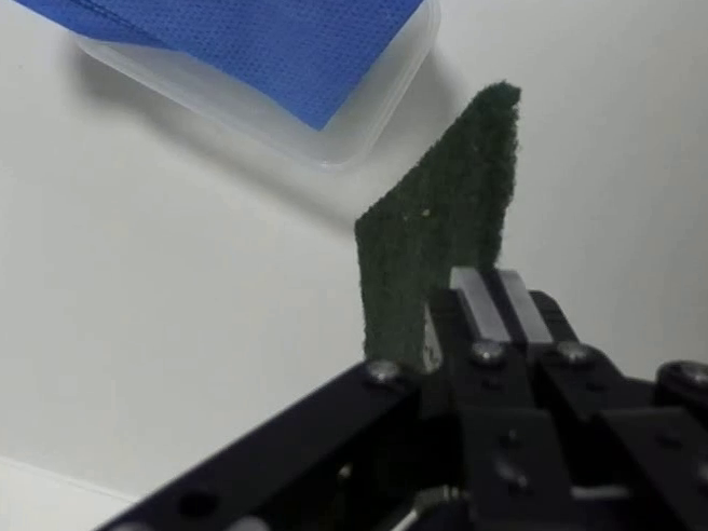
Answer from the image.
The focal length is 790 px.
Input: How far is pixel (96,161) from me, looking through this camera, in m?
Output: 0.490
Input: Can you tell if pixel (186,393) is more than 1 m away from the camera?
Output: no
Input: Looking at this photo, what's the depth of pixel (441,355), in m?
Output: 0.137
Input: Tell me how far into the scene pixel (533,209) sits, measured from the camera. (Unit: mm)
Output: 460
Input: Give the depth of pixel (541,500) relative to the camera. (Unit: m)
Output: 0.090
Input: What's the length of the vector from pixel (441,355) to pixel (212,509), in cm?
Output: 5.6
